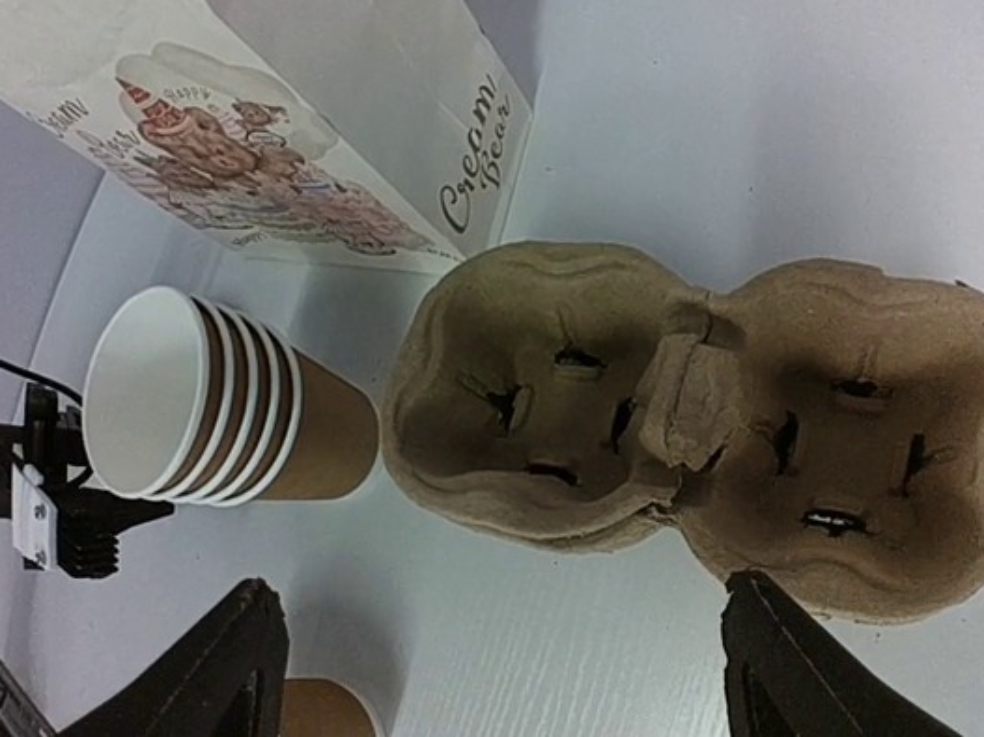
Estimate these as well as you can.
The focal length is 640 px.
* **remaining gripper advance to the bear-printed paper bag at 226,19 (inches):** 5.6
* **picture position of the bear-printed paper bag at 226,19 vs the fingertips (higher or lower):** higher
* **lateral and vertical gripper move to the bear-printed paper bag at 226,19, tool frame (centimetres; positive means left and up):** 8.8, 8.7
